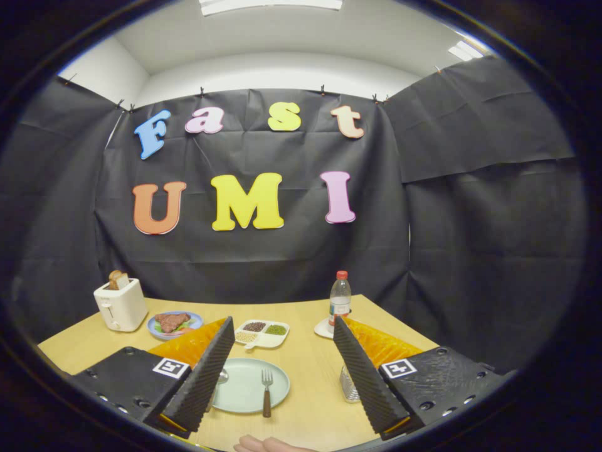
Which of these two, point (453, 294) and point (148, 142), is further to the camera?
point (148, 142)

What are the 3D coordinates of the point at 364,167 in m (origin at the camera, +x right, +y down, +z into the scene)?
(0.361, -0.380, 1.059)

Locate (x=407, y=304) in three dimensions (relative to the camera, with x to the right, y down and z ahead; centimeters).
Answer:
(65.5, 53.2, 101.1)

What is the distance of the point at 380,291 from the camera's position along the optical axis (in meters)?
1.020

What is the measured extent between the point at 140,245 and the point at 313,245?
910mm

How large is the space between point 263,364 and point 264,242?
68.2 centimetres

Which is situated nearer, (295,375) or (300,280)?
(295,375)

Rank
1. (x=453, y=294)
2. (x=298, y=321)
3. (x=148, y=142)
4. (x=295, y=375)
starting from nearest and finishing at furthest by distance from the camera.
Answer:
(x=295, y=375) < (x=298, y=321) < (x=453, y=294) < (x=148, y=142)

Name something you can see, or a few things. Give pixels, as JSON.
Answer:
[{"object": "wire cutlery holder", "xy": [348, 384]}, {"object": "spoon", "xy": [222, 376]}, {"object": "plate", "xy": [244, 389]}, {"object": "desk", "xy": [316, 402]}]

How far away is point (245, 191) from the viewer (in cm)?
95.5

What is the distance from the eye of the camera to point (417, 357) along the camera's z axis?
0.061m

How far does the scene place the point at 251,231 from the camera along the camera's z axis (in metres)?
0.951

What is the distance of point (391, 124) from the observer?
1.088m

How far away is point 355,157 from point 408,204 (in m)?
0.438

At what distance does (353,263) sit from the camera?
1052 millimetres

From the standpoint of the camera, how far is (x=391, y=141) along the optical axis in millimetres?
1081

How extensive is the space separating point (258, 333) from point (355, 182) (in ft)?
3.065

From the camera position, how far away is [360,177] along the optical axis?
105.2 centimetres
